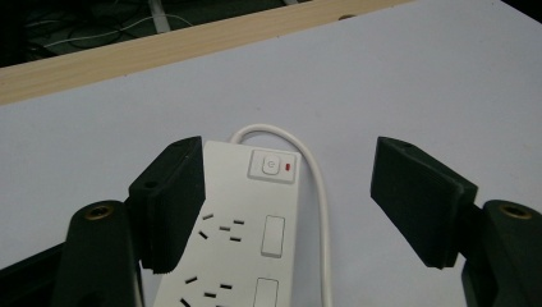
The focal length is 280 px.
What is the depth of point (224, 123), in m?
0.288
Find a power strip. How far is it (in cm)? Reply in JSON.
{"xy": [234, 271], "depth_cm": 18.6}
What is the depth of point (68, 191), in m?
0.241
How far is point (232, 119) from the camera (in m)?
0.291
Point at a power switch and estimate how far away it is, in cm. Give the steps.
Position in the image: (274, 233)
Endpoints: (271, 256), (276, 216)
Apparent size = sqrt((276 - 271)^2 + (256 - 216)^2) = 40 px
True size ≈ 2.8 cm
Distance from the camera = focal length * true size / apparent size = 280 * 2.8 / 40 = 19.6 cm
